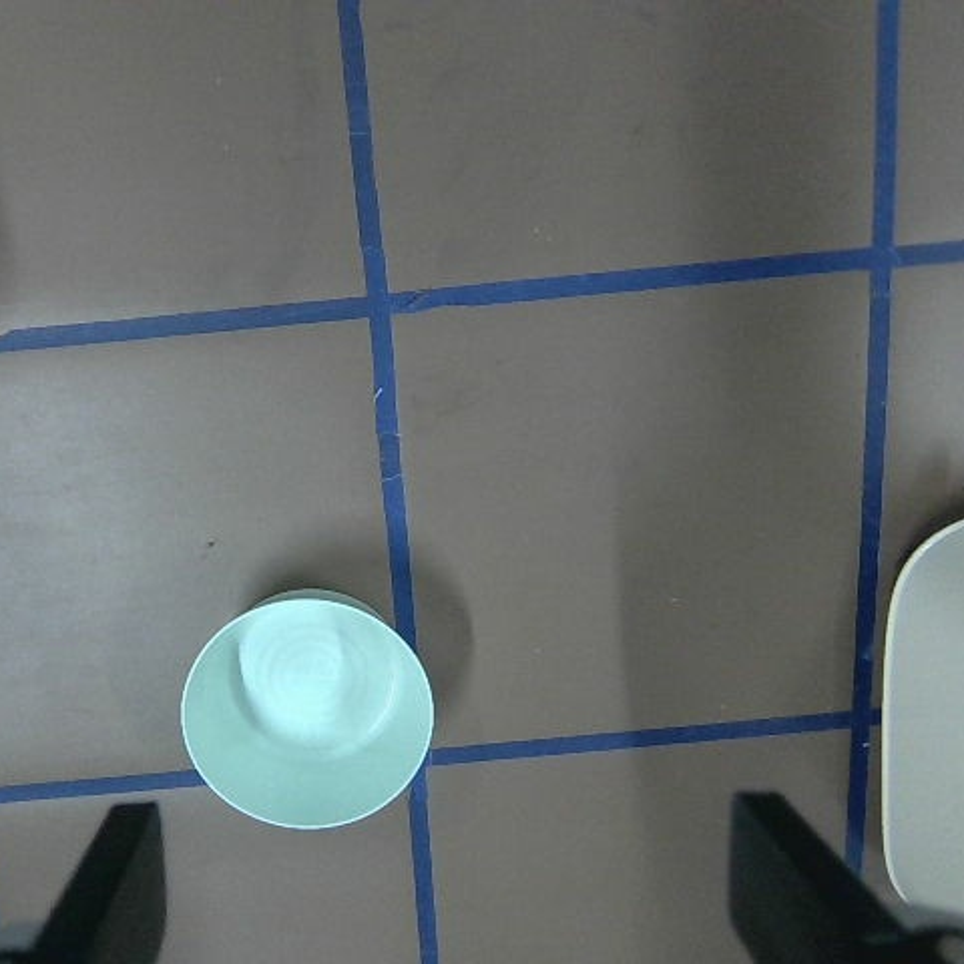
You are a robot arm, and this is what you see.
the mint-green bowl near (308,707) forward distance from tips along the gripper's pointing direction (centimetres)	31.8
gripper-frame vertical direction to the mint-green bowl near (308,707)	down
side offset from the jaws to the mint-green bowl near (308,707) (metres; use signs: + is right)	-0.046
